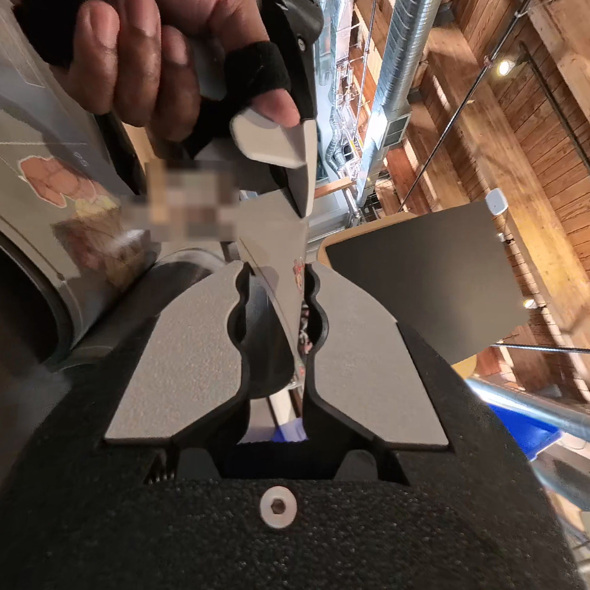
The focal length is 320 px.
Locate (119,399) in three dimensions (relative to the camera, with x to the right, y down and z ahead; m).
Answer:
(-0.039, 0.023, 0.069)

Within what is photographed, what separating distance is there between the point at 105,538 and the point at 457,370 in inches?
26.48

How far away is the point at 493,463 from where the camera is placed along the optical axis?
0.064 metres

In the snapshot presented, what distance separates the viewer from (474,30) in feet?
11.023

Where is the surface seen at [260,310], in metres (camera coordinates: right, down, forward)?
(-0.020, 0.008, 0.170)

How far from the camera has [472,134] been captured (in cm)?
341.0

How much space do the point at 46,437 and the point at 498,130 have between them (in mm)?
4326

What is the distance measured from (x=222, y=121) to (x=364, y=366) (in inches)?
6.56

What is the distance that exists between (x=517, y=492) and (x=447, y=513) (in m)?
0.017

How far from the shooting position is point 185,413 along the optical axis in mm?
67

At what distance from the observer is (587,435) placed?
107.79 inches

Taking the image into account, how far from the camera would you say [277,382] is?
17.5 centimetres

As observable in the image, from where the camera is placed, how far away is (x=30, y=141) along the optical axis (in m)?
0.147

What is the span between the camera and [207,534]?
0.047 m

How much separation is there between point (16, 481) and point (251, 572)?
0.044 metres

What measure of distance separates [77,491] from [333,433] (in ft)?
0.162

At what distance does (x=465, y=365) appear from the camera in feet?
2.064

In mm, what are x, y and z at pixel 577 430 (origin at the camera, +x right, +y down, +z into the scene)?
(2350, 1136, 2852)
